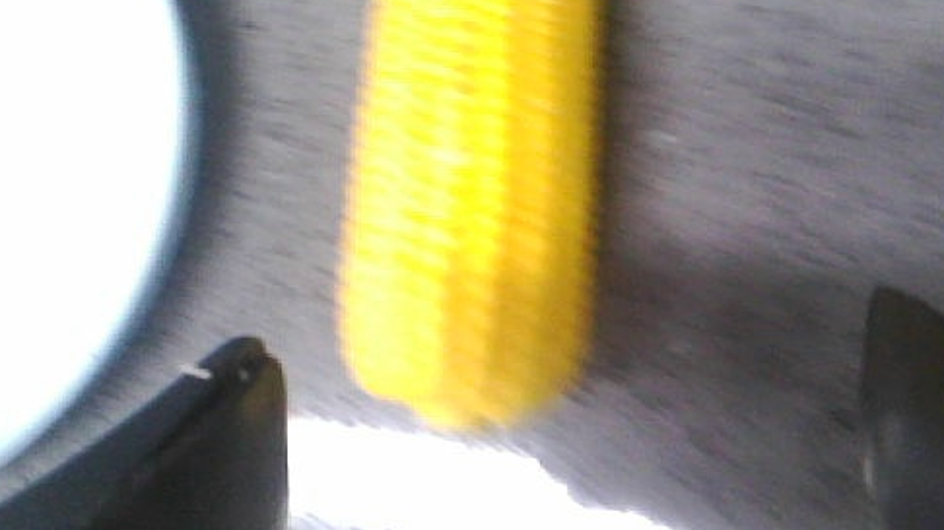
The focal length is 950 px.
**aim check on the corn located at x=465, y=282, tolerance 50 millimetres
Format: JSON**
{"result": true}

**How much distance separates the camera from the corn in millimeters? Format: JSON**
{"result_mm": 179}

